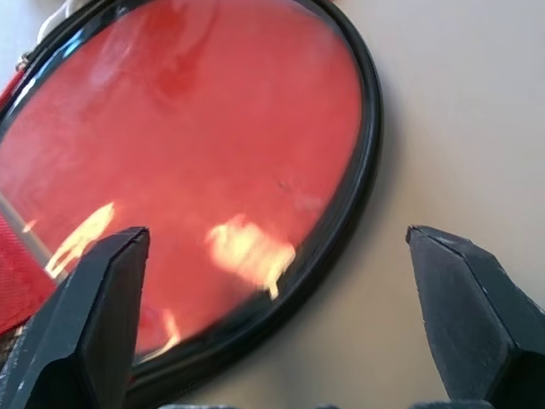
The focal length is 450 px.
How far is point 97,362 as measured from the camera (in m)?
0.077

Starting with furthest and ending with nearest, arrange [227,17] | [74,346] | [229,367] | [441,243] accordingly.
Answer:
1. [227,17]
2. [229,367]
3. [441,243]
4. [74,346]

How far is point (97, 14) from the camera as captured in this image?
231 millimetres

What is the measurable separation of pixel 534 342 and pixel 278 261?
0.088 m

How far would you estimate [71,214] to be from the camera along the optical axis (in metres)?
0.184

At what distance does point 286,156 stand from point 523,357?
110 mm

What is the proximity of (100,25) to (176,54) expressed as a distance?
0.181ft

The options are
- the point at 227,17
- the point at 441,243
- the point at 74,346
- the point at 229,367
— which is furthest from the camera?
the point at 227,17

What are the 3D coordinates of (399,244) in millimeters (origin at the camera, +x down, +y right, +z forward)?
(13, 42, 150)

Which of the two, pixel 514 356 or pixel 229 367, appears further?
pixel 229 367

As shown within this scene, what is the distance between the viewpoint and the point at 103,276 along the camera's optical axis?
0.088 metres

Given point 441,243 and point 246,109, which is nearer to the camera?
point 441,243

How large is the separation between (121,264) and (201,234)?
7.2 cm

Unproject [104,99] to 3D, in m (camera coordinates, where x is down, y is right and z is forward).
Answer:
(-0.049, -0.079, 0.206)

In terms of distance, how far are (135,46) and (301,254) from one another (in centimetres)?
13.6

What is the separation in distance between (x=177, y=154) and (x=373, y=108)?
0.259ft

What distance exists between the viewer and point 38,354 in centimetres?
6.9

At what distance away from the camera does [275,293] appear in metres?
0.150

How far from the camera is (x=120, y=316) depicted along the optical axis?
9.2 centimetres

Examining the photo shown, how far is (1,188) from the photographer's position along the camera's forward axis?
7.84 inches

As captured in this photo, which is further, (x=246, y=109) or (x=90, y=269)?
(x=246, y=109)

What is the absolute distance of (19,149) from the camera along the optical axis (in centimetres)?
20.7

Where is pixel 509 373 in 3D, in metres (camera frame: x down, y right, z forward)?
(0.029, 0.041, 0.079)
